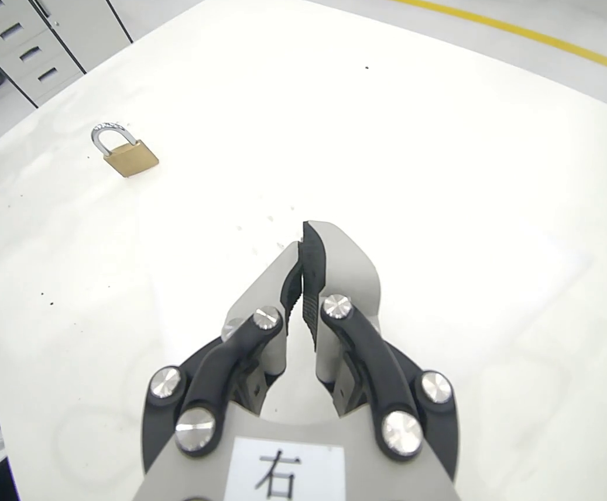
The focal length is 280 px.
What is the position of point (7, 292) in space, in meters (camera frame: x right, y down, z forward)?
(-0.321, 0.047, 0.267)

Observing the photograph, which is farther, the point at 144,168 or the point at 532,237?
the point at 144,168

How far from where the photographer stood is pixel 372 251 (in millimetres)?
209

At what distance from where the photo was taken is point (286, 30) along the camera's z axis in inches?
14.77

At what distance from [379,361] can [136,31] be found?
10.342 feet

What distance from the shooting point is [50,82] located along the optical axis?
4.793 ft

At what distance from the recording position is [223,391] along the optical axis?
6.4cm

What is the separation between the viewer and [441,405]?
0.065 meters

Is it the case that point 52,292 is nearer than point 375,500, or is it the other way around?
point 375,500

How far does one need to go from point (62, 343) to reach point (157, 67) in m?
0.411

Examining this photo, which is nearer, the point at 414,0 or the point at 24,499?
the point at 24,499

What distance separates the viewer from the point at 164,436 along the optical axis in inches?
2.30

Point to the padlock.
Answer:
(129,157)

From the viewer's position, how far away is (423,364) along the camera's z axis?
17.3 centimetres

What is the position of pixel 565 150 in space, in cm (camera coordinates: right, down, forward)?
(21.2, -8.1, 21.8)

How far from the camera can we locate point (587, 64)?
119.3cm

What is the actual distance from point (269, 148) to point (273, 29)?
0.245m

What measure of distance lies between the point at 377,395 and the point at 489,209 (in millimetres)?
199

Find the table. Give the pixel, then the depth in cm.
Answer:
(379,120), 26.5 cm
